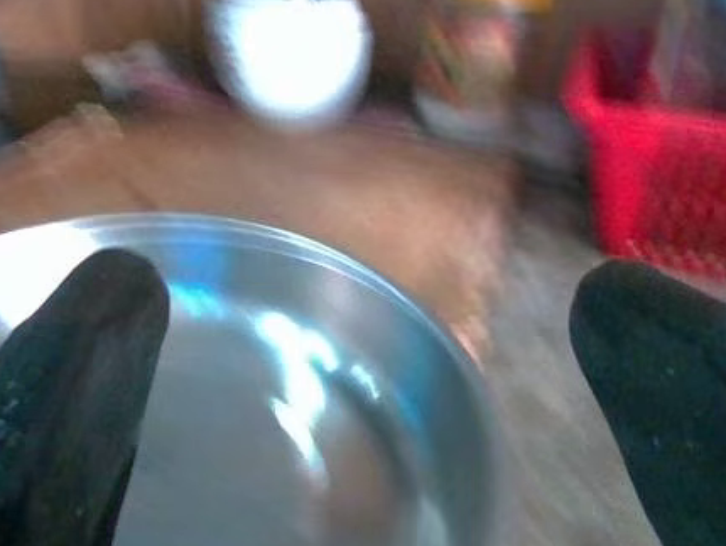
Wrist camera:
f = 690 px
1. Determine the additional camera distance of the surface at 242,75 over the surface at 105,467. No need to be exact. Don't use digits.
Forty centimetres
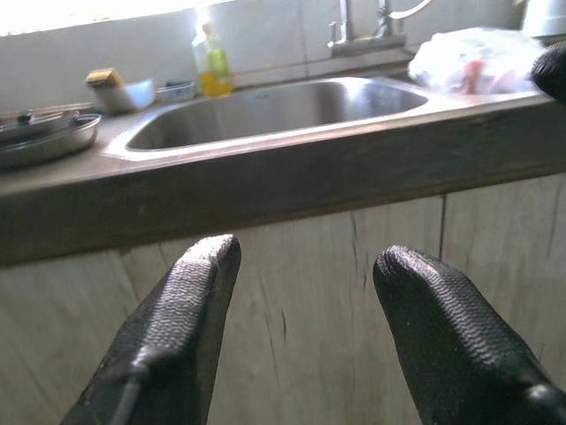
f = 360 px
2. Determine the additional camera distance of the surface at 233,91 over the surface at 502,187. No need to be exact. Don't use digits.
Forty-three centimetres
